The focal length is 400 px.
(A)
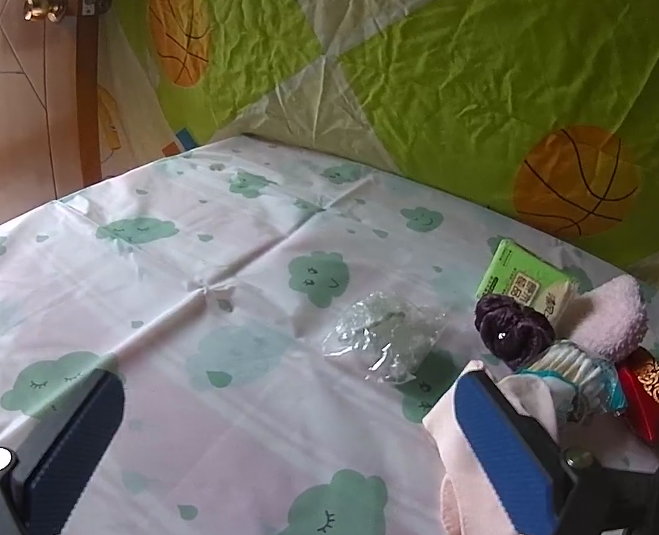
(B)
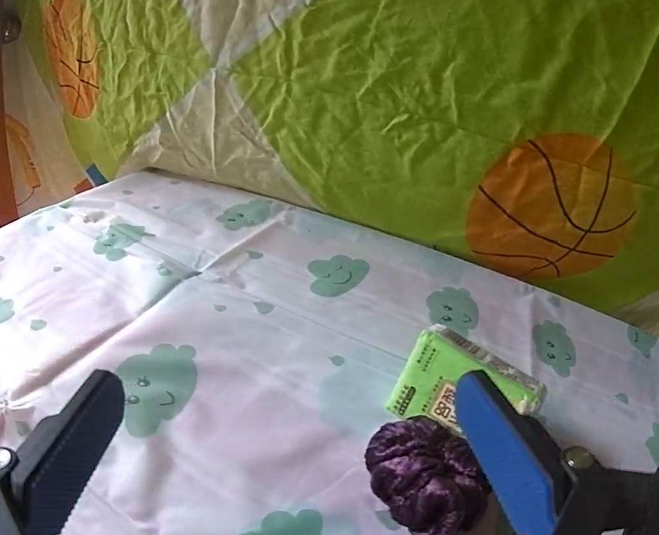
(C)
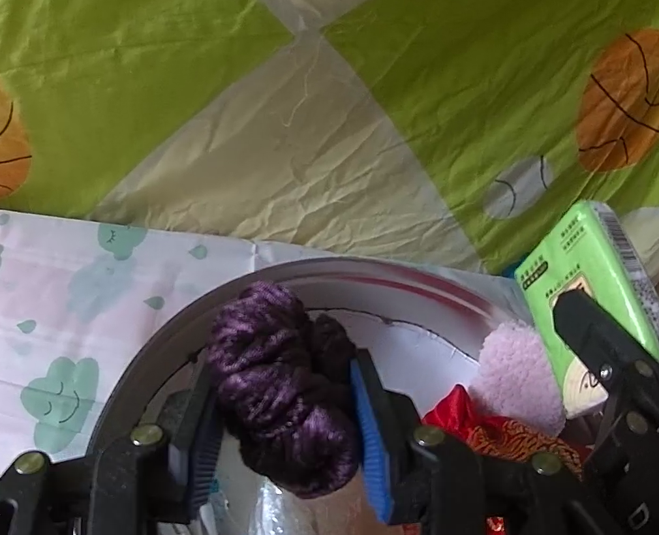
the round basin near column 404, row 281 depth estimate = 0.247 metres
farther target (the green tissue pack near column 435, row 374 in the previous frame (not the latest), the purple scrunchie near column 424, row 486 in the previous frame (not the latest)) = The green tissue pack
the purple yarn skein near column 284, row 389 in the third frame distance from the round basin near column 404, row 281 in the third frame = 0.167 metres
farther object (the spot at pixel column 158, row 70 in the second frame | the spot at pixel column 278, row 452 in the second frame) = The spot at pixel column 158, row 70 in the second frame
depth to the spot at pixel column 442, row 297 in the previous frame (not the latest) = 0.316 metres
